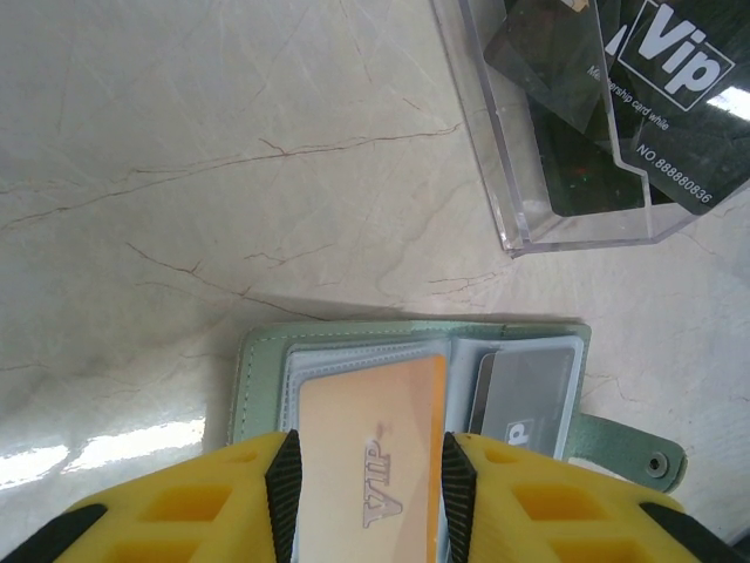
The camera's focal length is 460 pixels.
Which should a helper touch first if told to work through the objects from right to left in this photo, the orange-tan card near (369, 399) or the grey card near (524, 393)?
the grey card
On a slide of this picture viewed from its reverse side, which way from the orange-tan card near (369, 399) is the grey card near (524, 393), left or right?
left
